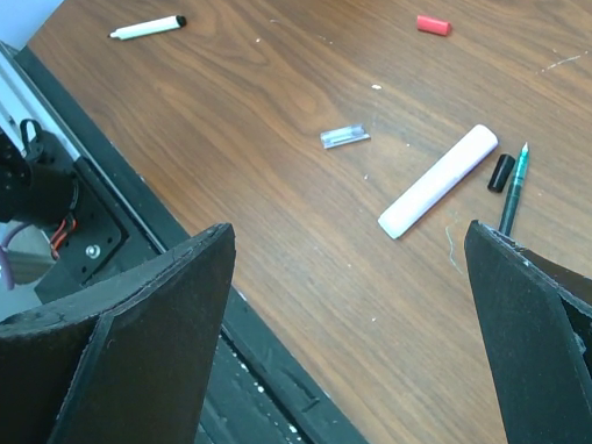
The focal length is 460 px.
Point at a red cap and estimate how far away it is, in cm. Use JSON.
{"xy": [429, 24], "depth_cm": 42.3}
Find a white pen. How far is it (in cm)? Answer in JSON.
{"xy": [171, 22], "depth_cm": 52.5}
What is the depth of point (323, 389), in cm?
36.9
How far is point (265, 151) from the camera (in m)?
0.448
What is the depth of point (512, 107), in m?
0.386
